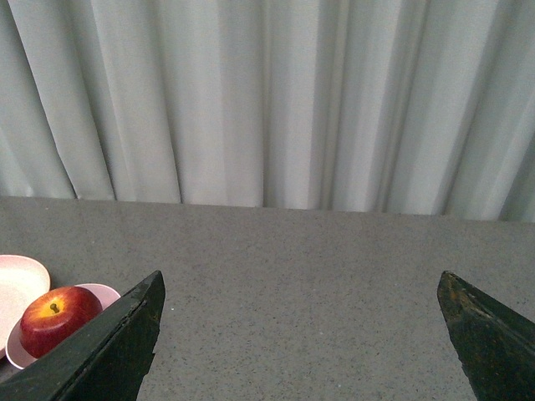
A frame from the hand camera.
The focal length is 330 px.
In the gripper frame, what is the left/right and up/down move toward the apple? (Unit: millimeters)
226 millimeters left, 205 millimeters down

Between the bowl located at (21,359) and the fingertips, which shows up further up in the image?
the fingertips

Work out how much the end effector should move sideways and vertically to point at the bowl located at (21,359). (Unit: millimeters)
272 millimeters left, 251 millimeters down

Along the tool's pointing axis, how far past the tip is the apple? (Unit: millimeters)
175 millimeters

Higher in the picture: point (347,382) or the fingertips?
the fingertips

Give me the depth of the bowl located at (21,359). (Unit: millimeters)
354 millimeters

